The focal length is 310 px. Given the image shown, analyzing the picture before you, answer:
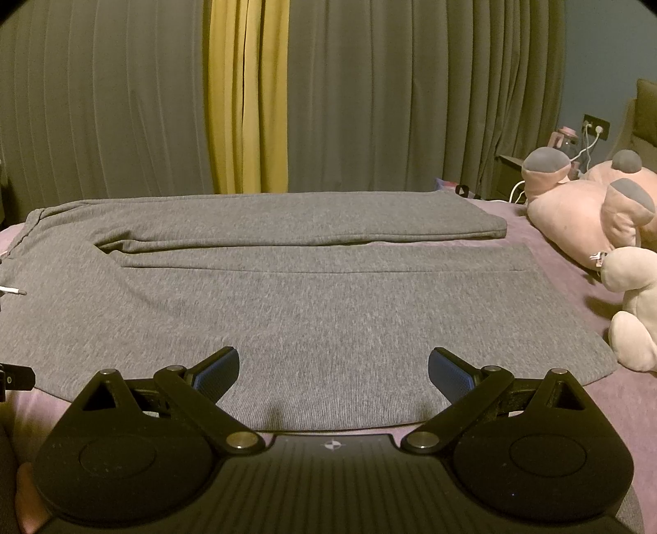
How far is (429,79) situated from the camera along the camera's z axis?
92.3 cm

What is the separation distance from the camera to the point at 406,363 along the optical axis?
0.20m

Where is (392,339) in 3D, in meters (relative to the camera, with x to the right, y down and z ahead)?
(0.042, 0.042, 0.212)

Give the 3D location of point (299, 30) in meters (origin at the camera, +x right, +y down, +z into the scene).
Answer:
(-0.114, -0.838, 0.751)

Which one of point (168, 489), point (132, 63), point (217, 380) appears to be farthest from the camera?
point (132, 63)

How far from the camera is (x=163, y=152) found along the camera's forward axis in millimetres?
895

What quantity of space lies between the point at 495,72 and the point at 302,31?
819mm

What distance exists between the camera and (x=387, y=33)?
2.633ft

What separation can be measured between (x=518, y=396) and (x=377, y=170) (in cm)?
114.9

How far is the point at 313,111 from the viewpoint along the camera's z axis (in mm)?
936

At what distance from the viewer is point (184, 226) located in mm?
345

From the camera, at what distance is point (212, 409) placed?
0.216ft

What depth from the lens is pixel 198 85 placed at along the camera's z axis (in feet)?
2.61

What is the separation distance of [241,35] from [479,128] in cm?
100.1

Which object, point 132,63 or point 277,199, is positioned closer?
point 277,199

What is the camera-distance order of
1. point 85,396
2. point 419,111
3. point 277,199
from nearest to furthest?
point 85,396
point 277,199
point 419,111

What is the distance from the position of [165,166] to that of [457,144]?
1.15 metres

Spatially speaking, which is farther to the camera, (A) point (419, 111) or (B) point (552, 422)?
(A) point (419, 111)

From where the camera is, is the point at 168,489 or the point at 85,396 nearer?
the point at 168,489

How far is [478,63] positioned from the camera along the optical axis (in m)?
0.90

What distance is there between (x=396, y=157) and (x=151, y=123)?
93.2 centimetres

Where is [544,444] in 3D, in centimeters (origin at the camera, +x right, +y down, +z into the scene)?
(4.5, 3.5, 4.6)

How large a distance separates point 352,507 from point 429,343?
7.22 inches
